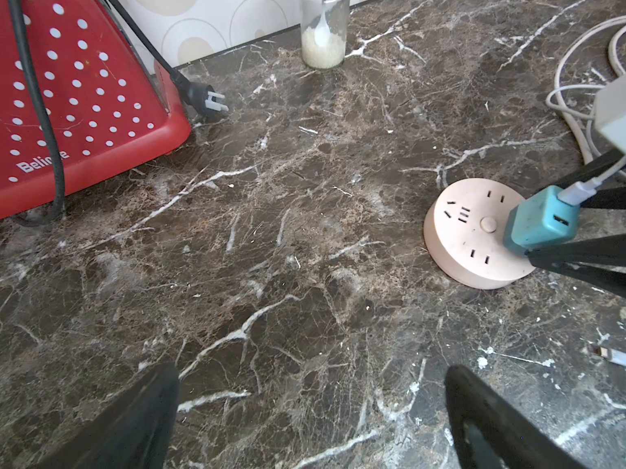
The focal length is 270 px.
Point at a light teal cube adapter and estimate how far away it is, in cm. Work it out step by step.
Pixel: (542, 221)
Edge pixels: (532, 196), (547, 244)
Span in the image = sqrt((547 - 532)^2 + (244 - 196)^2) = 50 px
Physical span ≈ 3.9 cm
Depth = focal length * physical span / span in the image = 270 * 3.9 / 50 = 21.1 cm
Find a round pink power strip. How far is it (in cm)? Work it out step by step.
Pixel: (466, 218)
Edge pixels: (468, 179), (484, 289)
Span in the image = sqrt((484 - 468)^2 + (289 - 179)^2) = 111 px
Physical span ≈ 10.3 cm
Depth = focal length * physical span / span in the image = 270 * 10.3 / 111 = 25.1 cm
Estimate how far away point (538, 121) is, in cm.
34.9
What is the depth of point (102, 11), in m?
0.231
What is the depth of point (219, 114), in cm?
37.0
